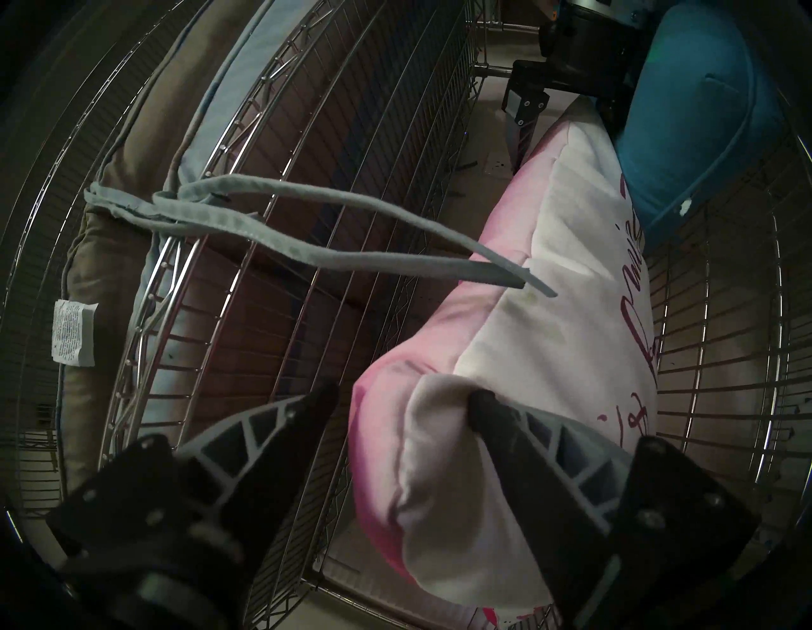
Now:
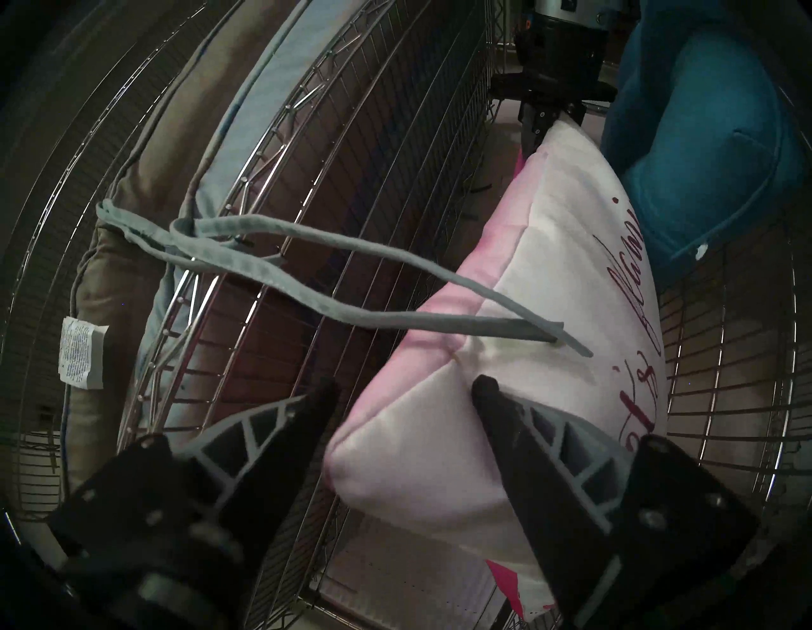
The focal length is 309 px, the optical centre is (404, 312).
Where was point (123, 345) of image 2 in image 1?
[113, 326]
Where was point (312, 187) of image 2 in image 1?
[291, 157]
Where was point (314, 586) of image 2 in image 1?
[317, 567]
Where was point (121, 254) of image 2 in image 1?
[108, 236]
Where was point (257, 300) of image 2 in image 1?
[240, 269]
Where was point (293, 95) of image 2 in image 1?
[269, 67]
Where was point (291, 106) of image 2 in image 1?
[267, 77]
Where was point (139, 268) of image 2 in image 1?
[126, 249]
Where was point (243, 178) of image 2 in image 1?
[221, 146]
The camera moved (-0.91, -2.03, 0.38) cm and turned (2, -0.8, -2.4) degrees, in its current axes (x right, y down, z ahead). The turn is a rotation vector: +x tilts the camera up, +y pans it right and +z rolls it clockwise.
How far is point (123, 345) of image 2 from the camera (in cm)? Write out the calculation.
Match in image 1: (113, 326)
Lens distortion: too large to triangulate
Estimated depth ≈ 22.8 cm
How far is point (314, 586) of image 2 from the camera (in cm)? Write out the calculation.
Match in image 1: (317, 567)
Lens distortion: too large to triangulate
Estimated depth ≈ 50.3 cm
